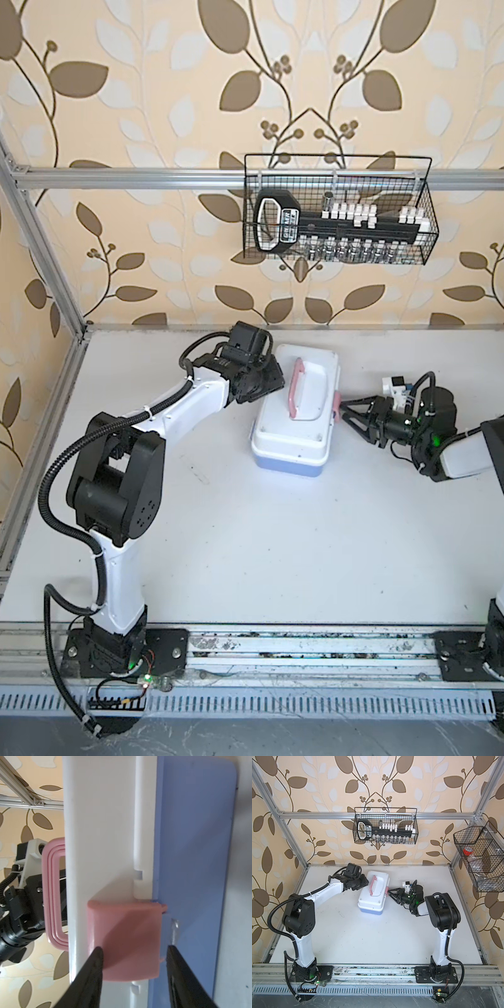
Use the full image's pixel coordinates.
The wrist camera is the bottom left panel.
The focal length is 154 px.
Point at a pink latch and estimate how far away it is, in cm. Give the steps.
Location: (128, 937)
Edge pixels: (124, 981), (127, 902)
Apparent size = √((127 − 124)² + (981 − 902)²) = 79 px
Real size ≈ 4.7 cm
Depth = focal length × real size ÷ apparent size = 154 × 4.7 ÷ 79 = 9.2 cm
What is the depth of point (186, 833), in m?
0.110
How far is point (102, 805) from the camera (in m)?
0.096
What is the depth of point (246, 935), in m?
0.112
